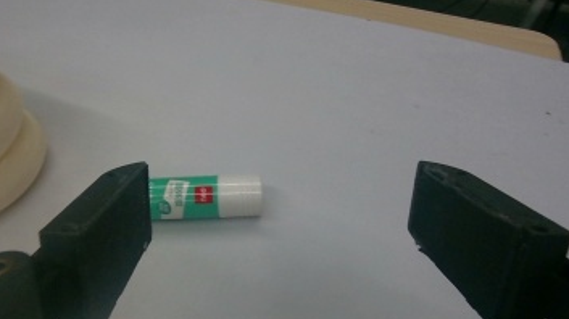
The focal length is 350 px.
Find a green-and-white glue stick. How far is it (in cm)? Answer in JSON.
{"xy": [226, 195], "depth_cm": 19.7}
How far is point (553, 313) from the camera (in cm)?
6.4
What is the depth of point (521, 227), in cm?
6.5
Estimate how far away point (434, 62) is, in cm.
31.5
